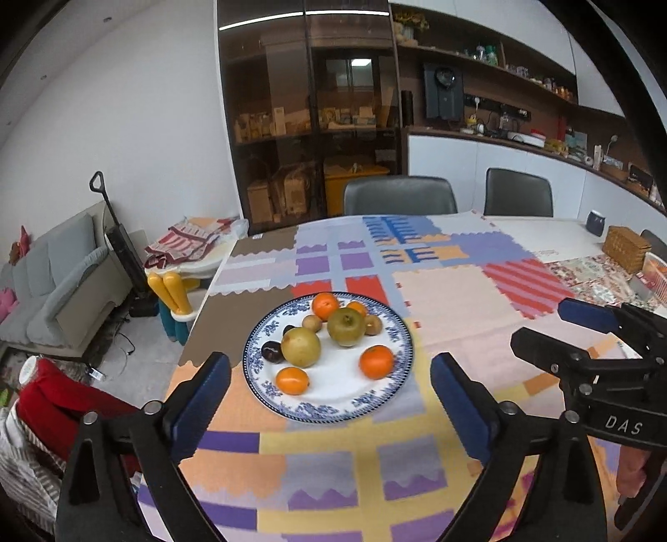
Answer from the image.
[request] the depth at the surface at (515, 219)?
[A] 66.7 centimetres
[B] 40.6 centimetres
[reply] [A] 66.7 centimetres
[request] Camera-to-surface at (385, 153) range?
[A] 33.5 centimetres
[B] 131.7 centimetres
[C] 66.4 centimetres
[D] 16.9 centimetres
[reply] [B] 131.7 centimetres
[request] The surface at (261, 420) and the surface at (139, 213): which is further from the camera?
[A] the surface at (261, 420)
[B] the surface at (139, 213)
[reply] [B] the surface at (139, 213)
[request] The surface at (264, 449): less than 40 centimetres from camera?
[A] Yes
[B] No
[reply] [A] Yes
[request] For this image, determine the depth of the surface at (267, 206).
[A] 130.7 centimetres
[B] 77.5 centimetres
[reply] [A] 130.7 centimetres
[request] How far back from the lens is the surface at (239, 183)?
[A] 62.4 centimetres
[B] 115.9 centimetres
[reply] [B] 115.9 centimetres
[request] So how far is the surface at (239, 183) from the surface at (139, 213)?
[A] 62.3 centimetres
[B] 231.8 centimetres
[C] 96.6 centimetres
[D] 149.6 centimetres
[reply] [C] 96.6 centimetres
